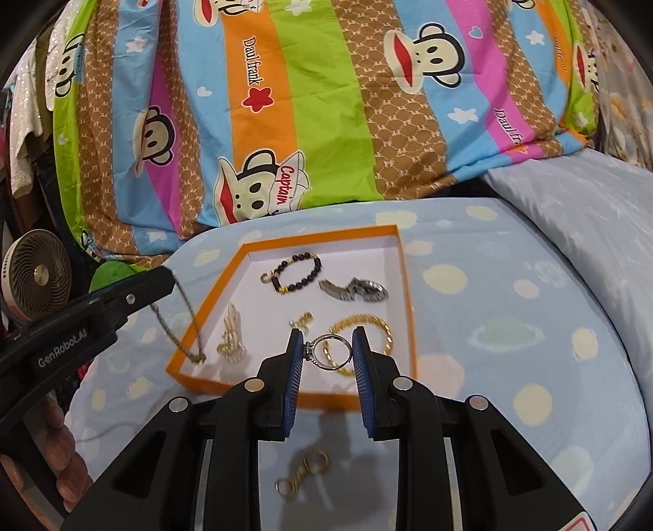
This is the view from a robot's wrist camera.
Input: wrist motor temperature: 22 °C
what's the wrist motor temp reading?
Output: 22 °C
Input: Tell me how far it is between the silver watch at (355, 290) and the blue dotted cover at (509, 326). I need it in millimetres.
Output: around 153 millimeters
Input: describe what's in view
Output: A gripper holds a silver ring above an orange-rimmed white tray of jewelry on a blue spotted cloth, with a colorful monkey-print quilt behind it.
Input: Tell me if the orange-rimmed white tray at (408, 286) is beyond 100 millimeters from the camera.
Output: yes
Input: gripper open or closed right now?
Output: Mostly closed, gripping a ring
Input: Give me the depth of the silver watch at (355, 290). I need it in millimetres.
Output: around 248 millimeters
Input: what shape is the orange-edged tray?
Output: Rectangular, roughly square
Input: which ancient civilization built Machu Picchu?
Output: The Inca built Machu Picchu in the 15th century.
